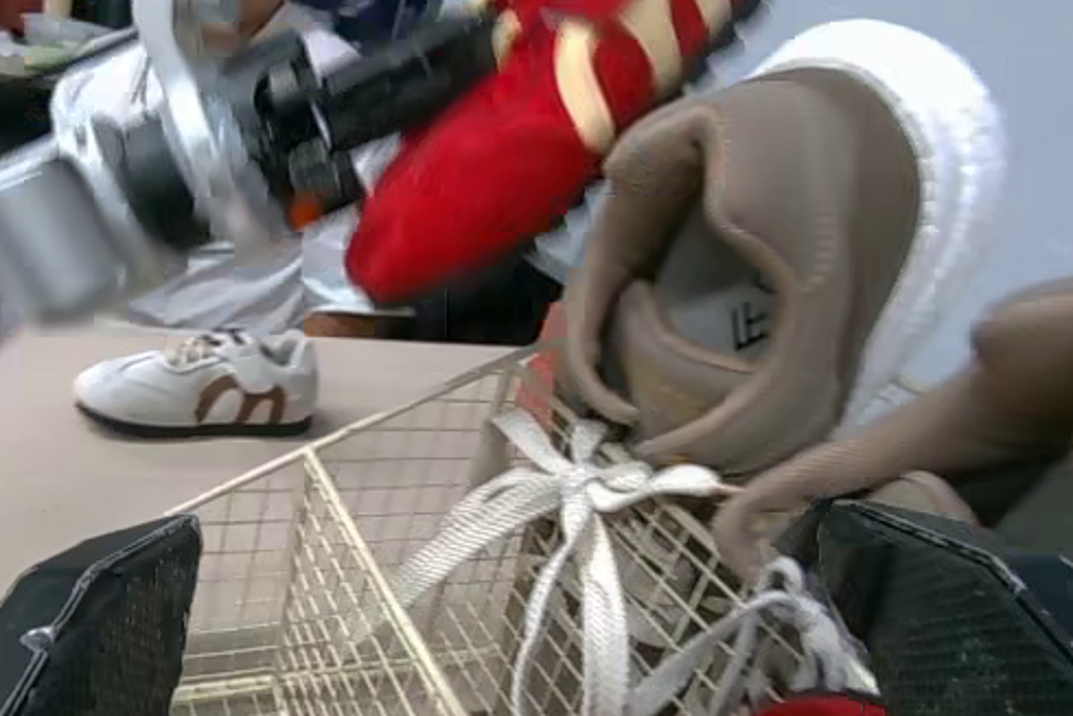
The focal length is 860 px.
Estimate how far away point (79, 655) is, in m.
0.069
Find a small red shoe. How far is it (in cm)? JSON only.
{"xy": [616, 5], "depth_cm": 24.5}
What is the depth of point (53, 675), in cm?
6.5
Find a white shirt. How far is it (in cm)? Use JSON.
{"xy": [266, 294], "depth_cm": 92.5}
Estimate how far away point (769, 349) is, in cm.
21.2
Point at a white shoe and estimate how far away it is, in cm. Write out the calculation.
Location: (228, 382)
Endpoints: (75, 386), (316, 382)
Size in the image = sqrt((316 - 75)**2 + (386 - 382)**2) = 241 px
Physical size ~ 14.8 cm
Depth = focal length * physical size / size in the image = 860 * 14.8 / 241 = 52.8 cm
